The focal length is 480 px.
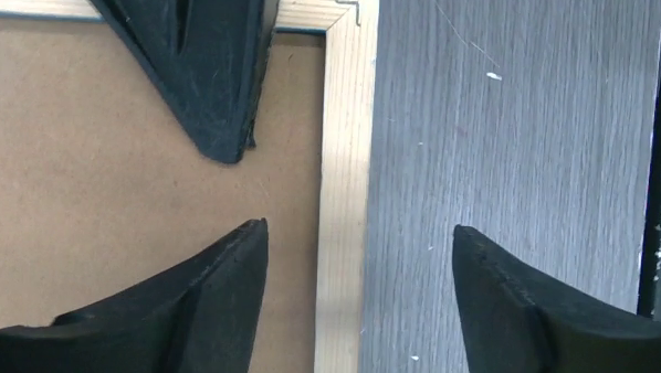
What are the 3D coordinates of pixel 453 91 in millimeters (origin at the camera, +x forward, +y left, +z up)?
(250, -66, 51)

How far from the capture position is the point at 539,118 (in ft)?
0.83

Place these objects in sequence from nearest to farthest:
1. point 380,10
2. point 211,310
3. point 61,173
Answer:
1. point 211,310
2. point 61,173
3. point 380,10

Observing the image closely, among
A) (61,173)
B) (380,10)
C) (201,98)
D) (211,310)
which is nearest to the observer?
(211,310)

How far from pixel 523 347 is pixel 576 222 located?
0.671 ft

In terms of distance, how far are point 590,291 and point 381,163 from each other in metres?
0.14

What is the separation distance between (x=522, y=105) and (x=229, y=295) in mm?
202

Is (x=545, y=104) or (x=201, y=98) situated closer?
(x=201, y=98)

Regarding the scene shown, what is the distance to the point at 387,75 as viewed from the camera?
0.813 ft

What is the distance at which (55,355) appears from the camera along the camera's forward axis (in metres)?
0.05

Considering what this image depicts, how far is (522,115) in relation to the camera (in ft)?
0.83

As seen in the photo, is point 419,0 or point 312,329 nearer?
point 312,329

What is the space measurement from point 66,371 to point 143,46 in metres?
0.10

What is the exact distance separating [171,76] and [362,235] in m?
0.07

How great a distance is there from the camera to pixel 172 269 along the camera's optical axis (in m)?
0.10

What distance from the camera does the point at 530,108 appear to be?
252 millimetres

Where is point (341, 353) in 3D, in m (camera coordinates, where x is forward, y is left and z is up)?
(0.153, -0.004, -0.053)

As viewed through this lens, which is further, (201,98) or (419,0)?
(419,0)

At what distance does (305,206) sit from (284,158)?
0.056 ft

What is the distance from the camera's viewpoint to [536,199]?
0.26 meters

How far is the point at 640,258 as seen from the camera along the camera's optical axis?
0.855ft

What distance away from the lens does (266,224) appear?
6.10 inches

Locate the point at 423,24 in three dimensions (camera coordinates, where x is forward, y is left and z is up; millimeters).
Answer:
(247, -49, 85)
